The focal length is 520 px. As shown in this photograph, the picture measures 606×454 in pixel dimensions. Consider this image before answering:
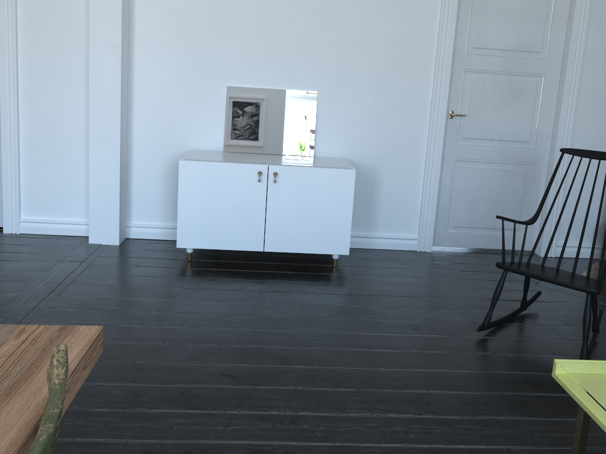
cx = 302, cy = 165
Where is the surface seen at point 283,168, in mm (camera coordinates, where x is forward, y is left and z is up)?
(3549, 131, -22)

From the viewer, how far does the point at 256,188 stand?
356 centimetres

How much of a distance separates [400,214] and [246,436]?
2600 mm

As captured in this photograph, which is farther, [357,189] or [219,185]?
[357,189]

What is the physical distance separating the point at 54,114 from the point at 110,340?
2.11 meters

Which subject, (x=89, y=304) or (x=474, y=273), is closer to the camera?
(x=89, y=304)

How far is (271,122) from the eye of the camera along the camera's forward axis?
402 cm

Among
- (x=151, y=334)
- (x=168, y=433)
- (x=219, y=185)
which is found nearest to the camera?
(x=168, y=433)

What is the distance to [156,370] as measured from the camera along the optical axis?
230 cm

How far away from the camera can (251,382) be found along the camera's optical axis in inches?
88.7

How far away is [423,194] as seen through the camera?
4.18 m

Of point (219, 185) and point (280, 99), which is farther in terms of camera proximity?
point (280, 99)

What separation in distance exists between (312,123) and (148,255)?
1.56 m

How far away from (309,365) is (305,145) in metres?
1.96

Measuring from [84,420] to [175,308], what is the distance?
99cm

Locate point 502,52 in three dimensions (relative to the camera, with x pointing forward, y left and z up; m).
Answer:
(4.14, -1.58, 0.89)

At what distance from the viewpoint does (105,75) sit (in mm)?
3733

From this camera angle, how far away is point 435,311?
3104 mm

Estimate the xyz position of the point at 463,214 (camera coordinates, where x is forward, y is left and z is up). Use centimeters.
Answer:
(432, -133, -41)

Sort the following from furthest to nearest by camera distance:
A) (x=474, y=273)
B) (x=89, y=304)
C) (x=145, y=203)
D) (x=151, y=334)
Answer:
(x=145, y=203) → (x=474, y=273) → (x=89, y=304) → (x=151, y=334)

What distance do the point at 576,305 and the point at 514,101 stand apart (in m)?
1.65

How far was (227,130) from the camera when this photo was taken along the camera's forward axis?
13.1 feet

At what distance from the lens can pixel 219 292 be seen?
318 centimetres
